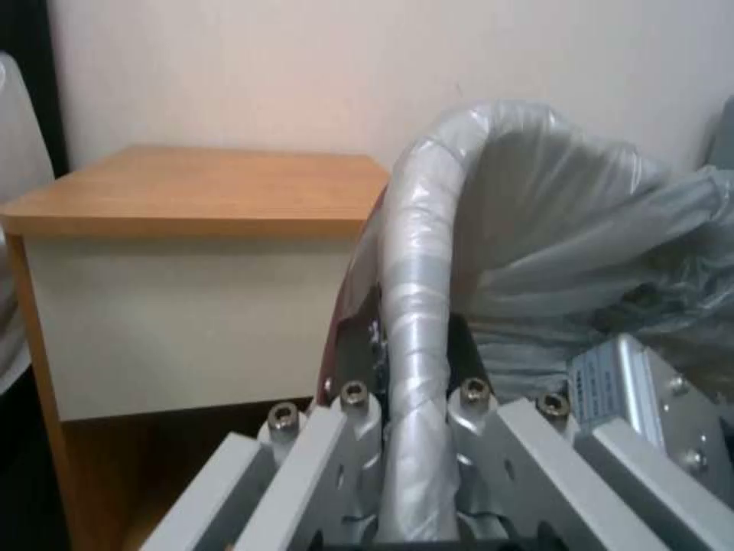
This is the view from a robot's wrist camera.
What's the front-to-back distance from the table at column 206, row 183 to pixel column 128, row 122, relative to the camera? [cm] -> 15.5 cm
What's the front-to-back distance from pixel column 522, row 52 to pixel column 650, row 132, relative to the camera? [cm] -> 13.1 cm
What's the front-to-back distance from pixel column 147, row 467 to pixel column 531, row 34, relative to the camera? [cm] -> 9.9 cm
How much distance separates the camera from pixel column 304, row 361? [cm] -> 41.8 cm
